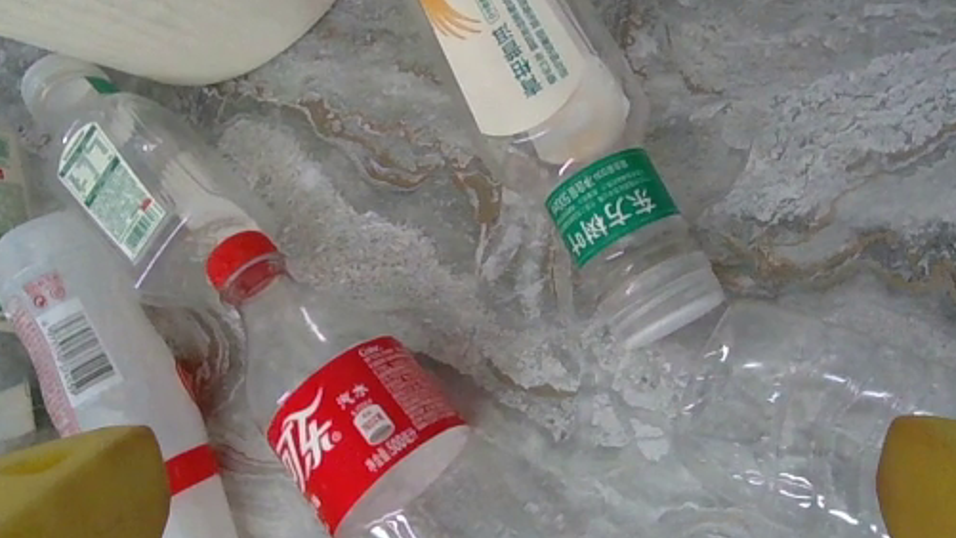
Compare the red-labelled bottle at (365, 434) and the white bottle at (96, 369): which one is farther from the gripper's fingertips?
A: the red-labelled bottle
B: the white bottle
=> B
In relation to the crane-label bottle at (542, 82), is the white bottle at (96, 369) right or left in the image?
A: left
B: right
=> A
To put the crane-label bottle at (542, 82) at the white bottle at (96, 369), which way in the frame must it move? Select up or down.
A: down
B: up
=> A
